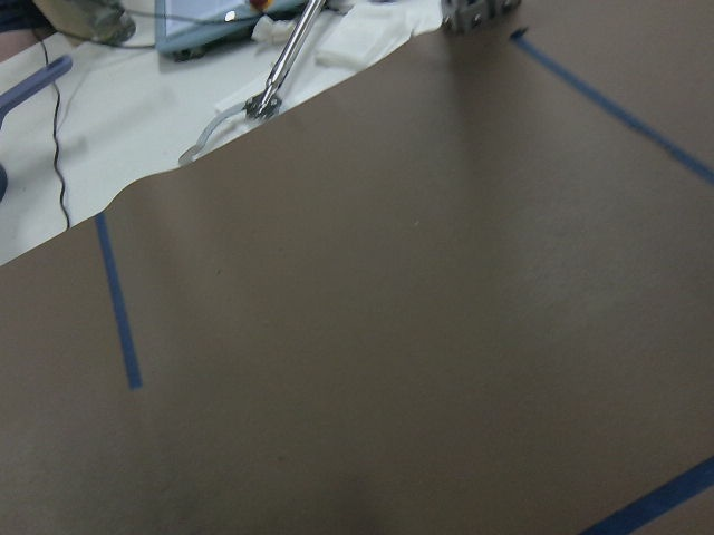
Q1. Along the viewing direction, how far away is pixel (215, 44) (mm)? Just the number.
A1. 758

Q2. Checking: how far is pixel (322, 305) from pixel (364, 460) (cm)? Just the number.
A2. 10.8

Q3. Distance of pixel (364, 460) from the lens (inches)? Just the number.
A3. 11.5

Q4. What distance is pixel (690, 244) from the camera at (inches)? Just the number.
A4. 12.2

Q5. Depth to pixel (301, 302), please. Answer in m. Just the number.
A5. 0.362

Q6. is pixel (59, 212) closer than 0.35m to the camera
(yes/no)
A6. no

